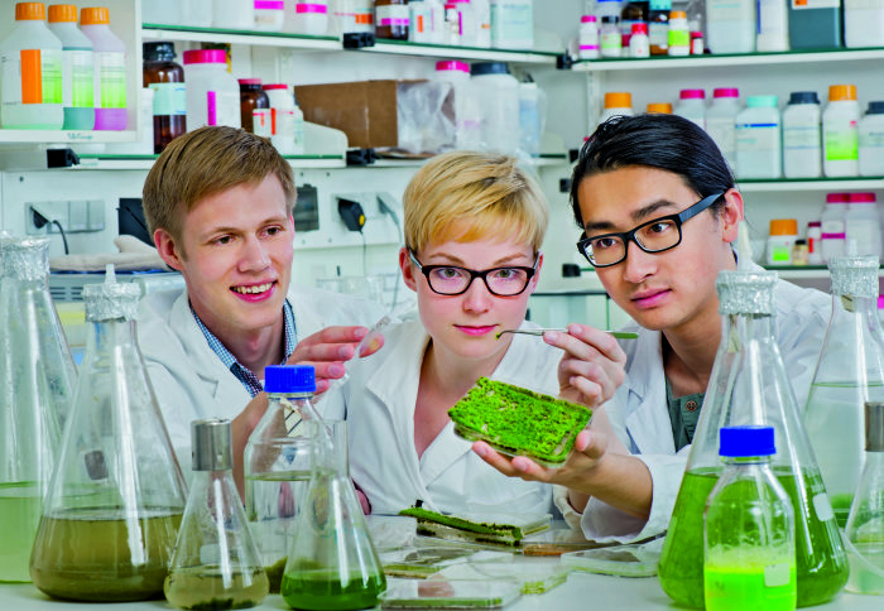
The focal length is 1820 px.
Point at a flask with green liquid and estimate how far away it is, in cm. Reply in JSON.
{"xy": [753, 403], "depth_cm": 144.0}
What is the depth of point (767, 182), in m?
3.808
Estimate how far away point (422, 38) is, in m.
3.556
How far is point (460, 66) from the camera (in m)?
3.665
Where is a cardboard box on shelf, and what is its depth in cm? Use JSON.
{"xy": [368, 110], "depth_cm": 342.0}
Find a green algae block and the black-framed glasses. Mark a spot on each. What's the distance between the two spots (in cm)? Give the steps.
Green algae block: pixel (519, 421), depth ≈ 163.0 cm
Black-framed glasses: pixel (642, 236), depth ≈ 198.4 cm
Offset across the image ≈ 23.3 cm
Depth offset = 198.4 − 163.0 = 35.4 cm
Straight-line distance = √(offset across the image² + depth offset²) = √(23.3² + 35.4²) = 42.4 cm
